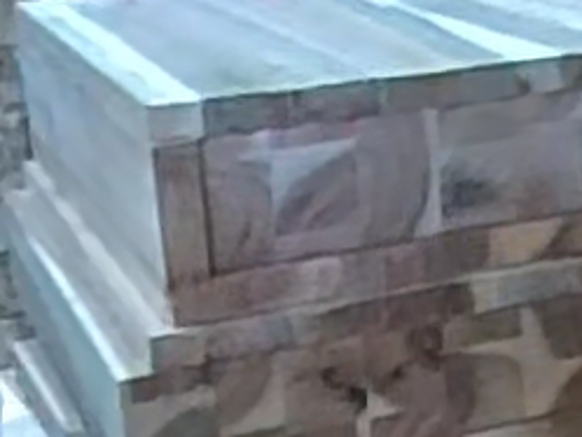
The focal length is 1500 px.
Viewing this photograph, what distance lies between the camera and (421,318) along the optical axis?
700mm

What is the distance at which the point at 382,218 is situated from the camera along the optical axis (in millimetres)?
693

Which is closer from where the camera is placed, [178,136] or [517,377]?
[178,136]

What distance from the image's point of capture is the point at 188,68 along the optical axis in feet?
2.336

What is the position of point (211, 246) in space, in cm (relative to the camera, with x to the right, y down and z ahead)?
(-3.4, 1.2, 66.6)

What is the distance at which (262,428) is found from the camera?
2.263 ft

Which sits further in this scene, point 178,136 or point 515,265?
point 515,265

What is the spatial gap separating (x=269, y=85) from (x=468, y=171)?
10.5 cm

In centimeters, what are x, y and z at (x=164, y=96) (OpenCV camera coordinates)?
(-5.3, -5.1, 64.9)

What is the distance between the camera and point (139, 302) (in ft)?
2.290

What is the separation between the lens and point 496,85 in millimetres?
687

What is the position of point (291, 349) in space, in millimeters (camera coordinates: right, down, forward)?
(0, 59, 683)

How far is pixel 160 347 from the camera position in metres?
0.663

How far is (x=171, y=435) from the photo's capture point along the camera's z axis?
0.675 meters

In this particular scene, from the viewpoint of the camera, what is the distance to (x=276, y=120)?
2.176 feet

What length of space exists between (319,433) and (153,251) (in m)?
0.116

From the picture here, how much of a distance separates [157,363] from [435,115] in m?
0.166

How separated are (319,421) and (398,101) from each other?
0.153 metres

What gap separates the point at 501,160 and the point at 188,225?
0.151 m

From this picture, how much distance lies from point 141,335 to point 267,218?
7.6 centimetres
